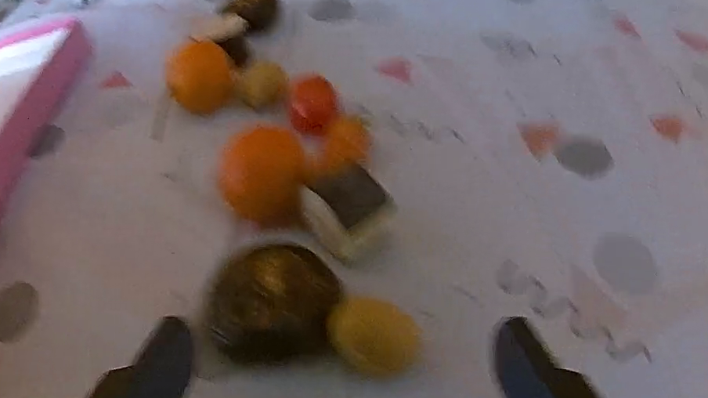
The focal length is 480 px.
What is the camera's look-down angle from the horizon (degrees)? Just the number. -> 48
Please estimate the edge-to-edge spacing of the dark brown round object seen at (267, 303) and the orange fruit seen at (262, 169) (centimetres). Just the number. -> 2.7
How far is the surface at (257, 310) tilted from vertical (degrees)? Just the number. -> 76
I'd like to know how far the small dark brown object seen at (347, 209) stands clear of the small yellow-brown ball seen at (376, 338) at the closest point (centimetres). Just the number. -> 2.4
